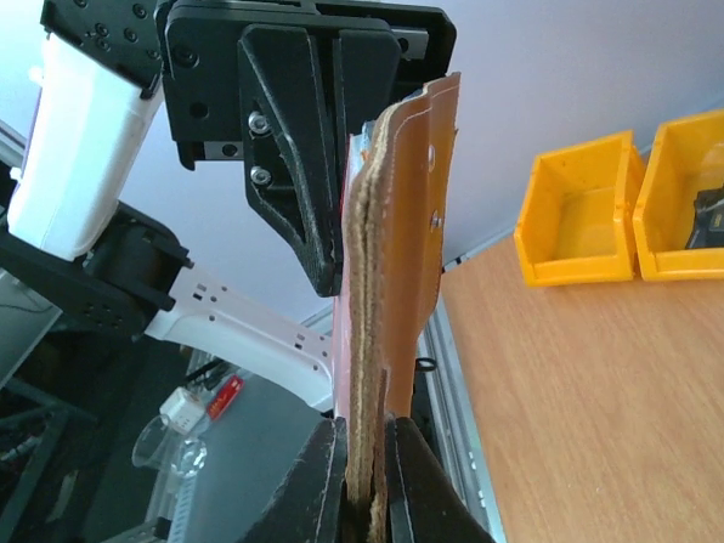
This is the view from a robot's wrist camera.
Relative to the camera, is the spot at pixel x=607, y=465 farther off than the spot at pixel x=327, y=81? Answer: yes
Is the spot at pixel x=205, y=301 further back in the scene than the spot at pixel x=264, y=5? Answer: yes
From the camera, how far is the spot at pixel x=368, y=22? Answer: 15.2 cm
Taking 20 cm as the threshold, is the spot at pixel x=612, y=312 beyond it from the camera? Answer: yes
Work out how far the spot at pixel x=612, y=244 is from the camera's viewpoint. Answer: 56.4 cm
